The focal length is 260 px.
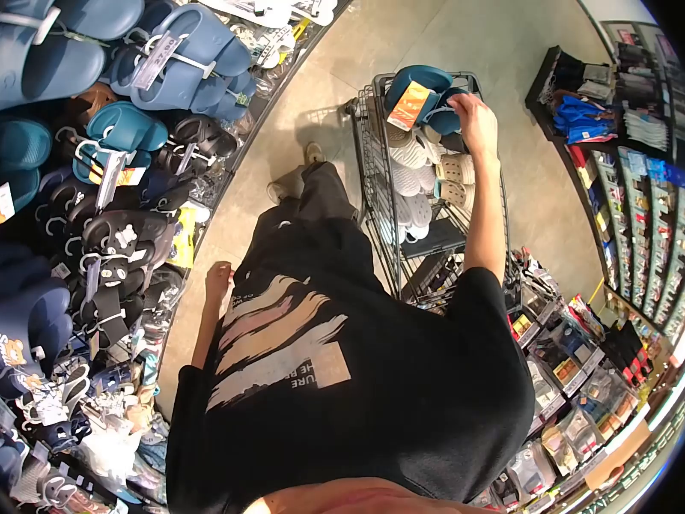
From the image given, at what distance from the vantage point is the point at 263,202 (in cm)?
140.1

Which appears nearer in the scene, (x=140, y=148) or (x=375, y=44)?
(x=140, y=148)

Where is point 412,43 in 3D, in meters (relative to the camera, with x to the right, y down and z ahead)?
(0.457, -1.289, 1.166)

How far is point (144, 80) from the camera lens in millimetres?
241

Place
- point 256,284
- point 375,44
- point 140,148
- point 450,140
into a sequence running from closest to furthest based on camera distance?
point 256,284, point 140,148, point 450,140, point 375,44

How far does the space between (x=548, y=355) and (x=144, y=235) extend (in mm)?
1479

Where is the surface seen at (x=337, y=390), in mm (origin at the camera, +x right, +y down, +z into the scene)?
(-3, 125, 226)

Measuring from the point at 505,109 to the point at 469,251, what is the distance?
165.2cm

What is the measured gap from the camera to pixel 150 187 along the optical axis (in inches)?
28.38

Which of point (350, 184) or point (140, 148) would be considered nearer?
point (140, 148)

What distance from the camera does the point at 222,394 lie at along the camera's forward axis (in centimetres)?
23.5

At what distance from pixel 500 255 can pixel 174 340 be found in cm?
215.3

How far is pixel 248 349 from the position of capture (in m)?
0.284

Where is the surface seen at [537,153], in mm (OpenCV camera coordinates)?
(1603, -811, 1566)

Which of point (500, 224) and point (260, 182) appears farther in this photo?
point (260, 182)

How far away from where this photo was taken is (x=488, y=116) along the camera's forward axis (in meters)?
0.368

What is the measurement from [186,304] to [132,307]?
960 mm

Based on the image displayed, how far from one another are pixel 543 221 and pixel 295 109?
84.66 inches

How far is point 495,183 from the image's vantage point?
1.311 ft

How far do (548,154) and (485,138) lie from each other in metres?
1.996

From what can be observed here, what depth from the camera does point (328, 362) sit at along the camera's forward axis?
0.253m

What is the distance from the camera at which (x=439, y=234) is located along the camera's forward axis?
97.1 centimetres

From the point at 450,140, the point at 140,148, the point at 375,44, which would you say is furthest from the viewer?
the point at 375,44
